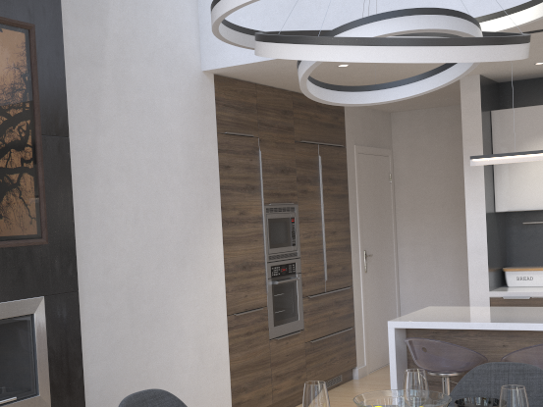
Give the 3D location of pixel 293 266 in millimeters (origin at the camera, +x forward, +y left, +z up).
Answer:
(6859, -168, -495)

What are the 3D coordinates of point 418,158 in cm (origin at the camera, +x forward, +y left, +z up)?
(887, -146, 44)

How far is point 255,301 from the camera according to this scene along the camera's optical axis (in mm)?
6283

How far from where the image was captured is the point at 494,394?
3.39 meters

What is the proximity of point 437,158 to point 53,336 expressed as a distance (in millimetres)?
5633

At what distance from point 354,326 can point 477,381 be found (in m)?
4.49

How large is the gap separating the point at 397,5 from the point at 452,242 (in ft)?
13.1

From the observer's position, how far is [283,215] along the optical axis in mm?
6745

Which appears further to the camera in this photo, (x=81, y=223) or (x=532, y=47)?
(x=532, y=47)

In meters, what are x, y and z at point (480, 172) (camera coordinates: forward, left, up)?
(6.78, -1.58, 0.23)

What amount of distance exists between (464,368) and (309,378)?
2.32m

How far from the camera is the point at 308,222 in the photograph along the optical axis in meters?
7.15

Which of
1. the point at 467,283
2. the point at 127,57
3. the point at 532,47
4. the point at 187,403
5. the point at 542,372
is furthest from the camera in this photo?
the point at 467,283

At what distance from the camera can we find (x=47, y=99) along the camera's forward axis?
13.1 feet

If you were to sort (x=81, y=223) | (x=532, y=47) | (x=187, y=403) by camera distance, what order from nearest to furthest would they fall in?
(x=81, y=223) → (x=187, y=403) → (x=532, y=47)

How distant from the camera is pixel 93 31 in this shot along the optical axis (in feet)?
15.8

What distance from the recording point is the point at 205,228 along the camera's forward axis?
18.8ft

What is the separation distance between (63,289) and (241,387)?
235 centimetres

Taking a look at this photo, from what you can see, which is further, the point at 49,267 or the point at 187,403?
the point at 187,403

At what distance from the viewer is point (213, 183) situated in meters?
5.86

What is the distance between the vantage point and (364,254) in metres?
8.17

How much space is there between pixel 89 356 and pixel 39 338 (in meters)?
0.82

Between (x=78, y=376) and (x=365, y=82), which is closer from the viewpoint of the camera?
(x=78, y=376)
